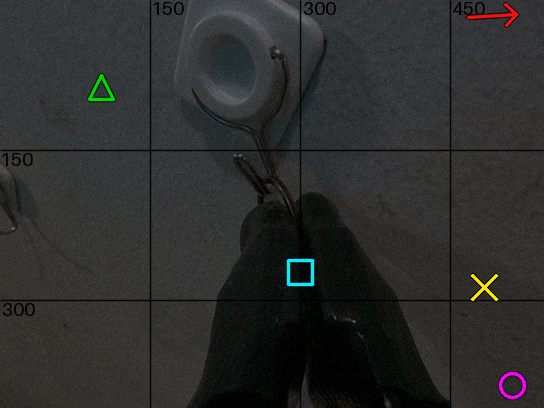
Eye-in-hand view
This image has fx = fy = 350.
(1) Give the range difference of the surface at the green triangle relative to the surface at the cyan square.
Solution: roughly 0.078 meters
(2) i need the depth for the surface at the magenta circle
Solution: roughly 0.122 meters
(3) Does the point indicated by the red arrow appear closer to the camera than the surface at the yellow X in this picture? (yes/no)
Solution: yes
